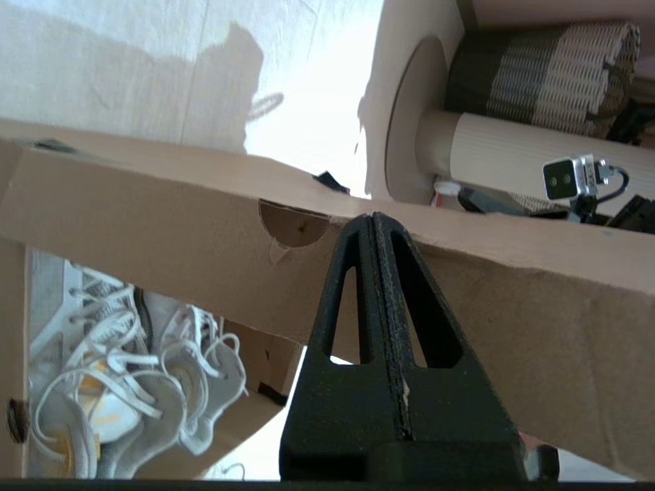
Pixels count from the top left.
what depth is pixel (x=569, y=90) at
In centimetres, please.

103.6cm.

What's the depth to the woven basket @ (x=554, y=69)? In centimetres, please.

105.0cm.

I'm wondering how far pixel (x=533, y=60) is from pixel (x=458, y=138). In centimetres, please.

28.5cm.

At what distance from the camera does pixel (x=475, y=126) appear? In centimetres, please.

103.6cm.

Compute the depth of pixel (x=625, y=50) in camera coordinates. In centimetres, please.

101.1cm.

